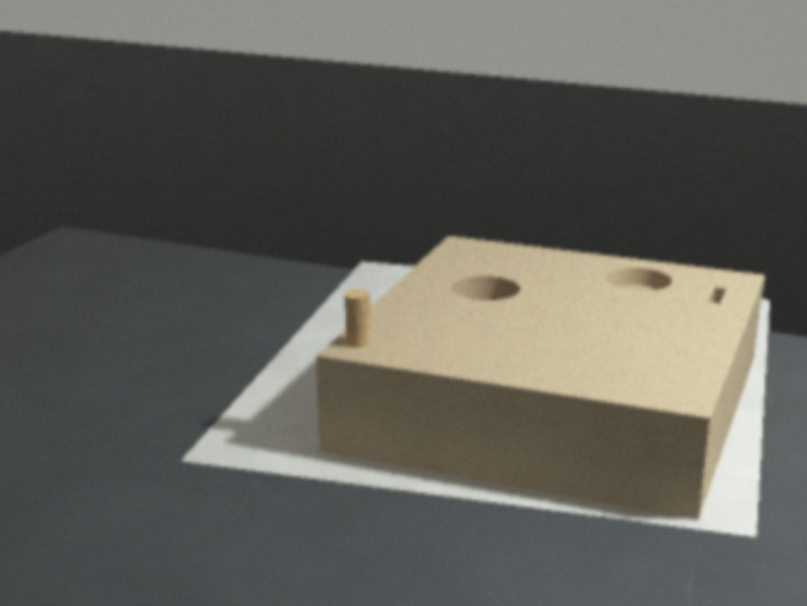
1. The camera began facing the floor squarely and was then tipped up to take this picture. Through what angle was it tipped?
68 degrees
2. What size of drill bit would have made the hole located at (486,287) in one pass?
4 cm
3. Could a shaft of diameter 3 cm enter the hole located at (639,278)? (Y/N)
Y
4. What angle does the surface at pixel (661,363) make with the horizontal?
0 degrees
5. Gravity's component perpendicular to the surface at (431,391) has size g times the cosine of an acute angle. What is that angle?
90 degrees
